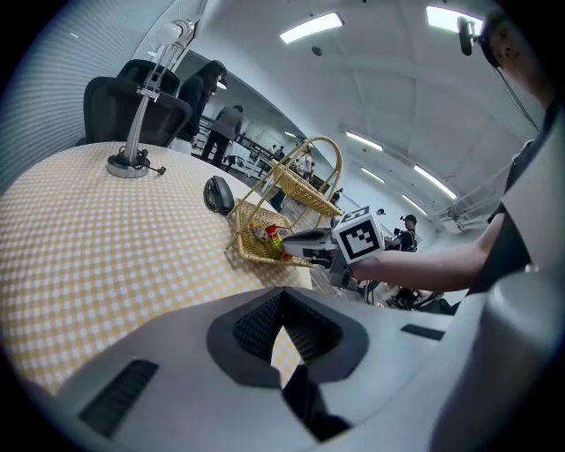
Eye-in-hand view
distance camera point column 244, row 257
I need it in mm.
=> 250 mm.
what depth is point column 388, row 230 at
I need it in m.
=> 4.720 m.
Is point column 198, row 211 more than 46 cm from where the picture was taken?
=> No.
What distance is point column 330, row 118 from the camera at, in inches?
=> 141.8 in.
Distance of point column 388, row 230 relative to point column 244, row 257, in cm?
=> 639.2 cm.
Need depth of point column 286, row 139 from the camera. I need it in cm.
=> 442.7 cm.
